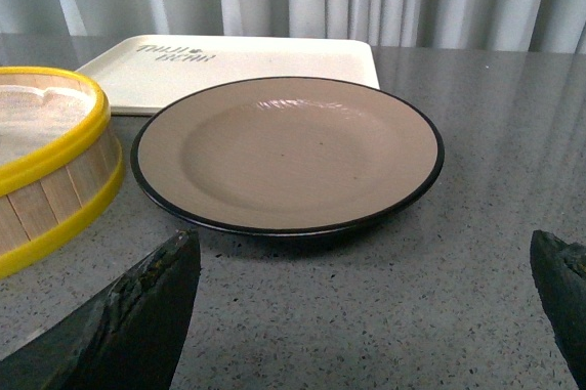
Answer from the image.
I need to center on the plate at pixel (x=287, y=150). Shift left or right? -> left
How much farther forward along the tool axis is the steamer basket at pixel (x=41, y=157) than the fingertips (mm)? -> roughly 129 mm
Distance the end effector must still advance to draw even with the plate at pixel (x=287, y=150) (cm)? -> roughly 21.7 cm
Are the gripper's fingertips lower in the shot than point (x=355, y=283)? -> no
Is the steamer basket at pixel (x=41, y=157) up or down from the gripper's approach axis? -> down
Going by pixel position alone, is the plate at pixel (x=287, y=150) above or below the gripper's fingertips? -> above
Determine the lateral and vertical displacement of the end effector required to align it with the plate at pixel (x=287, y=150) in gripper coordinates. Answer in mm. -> 38 mm left; 100 mm down
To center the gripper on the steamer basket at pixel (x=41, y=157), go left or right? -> left
